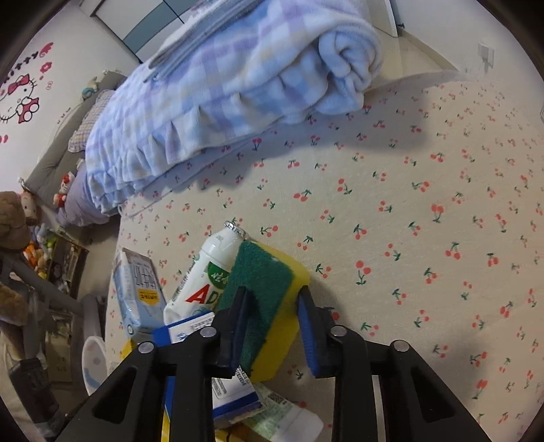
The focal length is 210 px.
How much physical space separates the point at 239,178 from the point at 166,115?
0.128 m

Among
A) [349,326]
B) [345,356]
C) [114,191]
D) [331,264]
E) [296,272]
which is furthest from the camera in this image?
[114,191]

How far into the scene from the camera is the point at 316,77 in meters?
0.149

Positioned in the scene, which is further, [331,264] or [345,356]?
[331,264]

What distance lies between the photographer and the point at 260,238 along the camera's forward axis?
0.199m

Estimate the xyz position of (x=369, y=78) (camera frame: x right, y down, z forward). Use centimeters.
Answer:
(9.2, -15.5, 14.2)

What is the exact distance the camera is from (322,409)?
118 mm

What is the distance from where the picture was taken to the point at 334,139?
8.19 inches

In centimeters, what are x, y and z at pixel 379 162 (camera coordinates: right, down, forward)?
(10.3, -7.5, 17.6)

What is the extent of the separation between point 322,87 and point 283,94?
1.57 inches

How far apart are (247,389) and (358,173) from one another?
7.64 inches

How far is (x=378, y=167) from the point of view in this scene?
175 mm

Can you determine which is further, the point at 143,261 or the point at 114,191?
the point at 114,191

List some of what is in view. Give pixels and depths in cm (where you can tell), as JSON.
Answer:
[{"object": "blue-and-white packet", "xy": [235, 391]}, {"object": "Hello Kitty decal", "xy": [24, 95]}, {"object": "folded blue checked blanket", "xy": [238, 85], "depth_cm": 16.8}, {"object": "green-and-yellow sponge", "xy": [269, 292], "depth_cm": 11.7}]

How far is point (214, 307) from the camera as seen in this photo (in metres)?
0.175

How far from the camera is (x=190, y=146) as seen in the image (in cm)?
20.2

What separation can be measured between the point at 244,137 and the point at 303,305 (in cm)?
20.2

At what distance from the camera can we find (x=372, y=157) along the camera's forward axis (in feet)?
0.595
